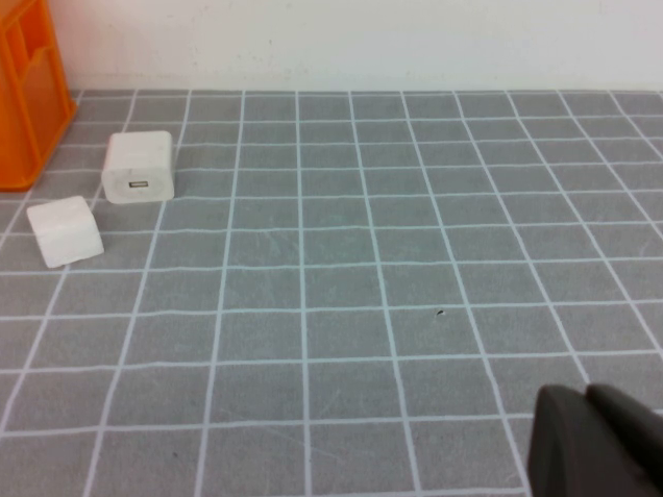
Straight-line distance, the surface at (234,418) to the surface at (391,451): 3.4in.
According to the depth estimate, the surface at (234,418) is 13.4in from the camera.
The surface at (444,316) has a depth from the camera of 16.1in.
